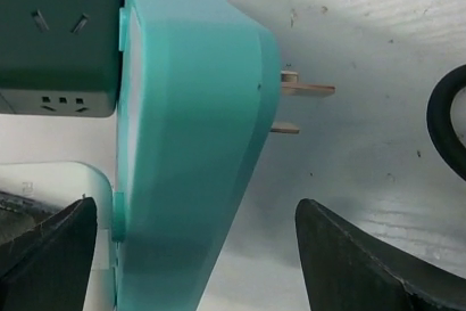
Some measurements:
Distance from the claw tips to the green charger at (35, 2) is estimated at 90 mm.
